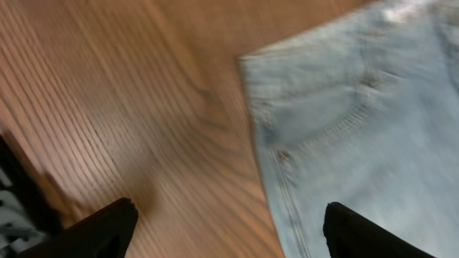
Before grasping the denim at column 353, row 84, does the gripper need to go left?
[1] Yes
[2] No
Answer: [2] No
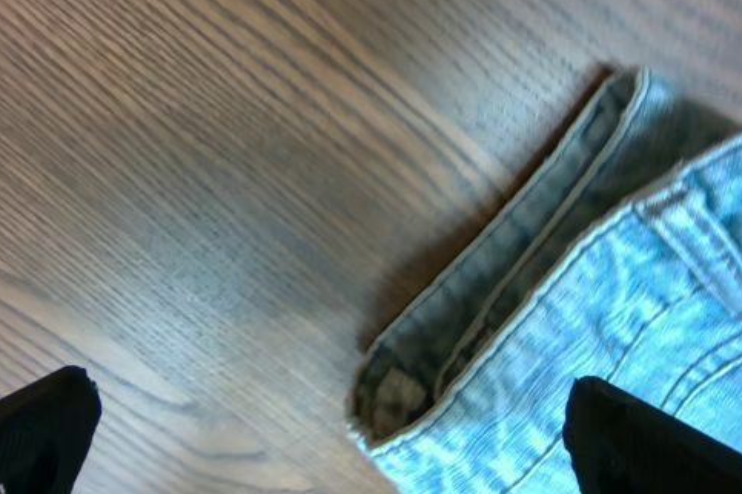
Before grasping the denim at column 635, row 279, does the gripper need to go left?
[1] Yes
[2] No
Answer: [2] No
